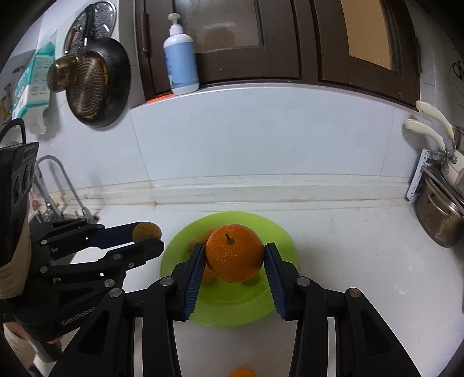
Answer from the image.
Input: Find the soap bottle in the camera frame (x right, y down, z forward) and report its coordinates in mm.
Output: (-101, -268, 237)
